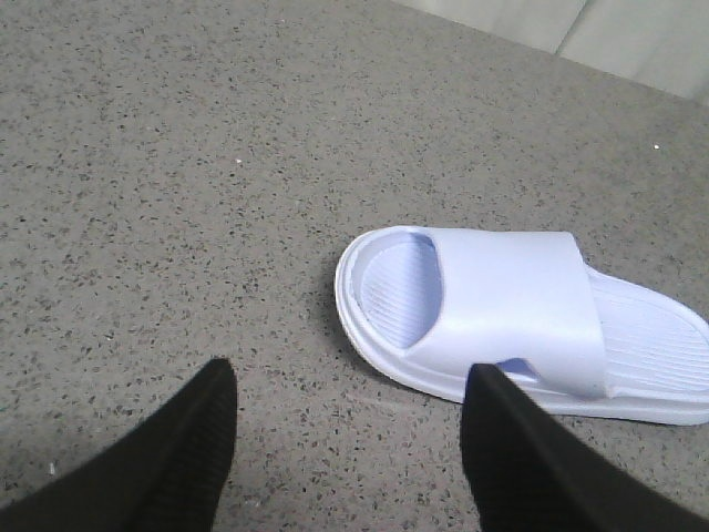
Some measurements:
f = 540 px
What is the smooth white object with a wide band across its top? It is a slide-style slipper.
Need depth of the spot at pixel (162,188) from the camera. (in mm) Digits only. 297
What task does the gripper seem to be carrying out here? It seems to be approaching a slipper, probably to pick it up or move it.
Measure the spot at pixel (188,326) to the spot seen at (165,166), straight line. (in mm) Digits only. 101
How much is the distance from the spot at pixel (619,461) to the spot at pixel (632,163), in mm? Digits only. 281
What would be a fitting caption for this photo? A white slipper lies on a speckled grey surface in front of two dark gripper fingers.
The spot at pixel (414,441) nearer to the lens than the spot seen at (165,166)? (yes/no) Yes.
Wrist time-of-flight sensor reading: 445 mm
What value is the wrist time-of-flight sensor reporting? The wrist time-of-flight sensor is reporting 445 mm.
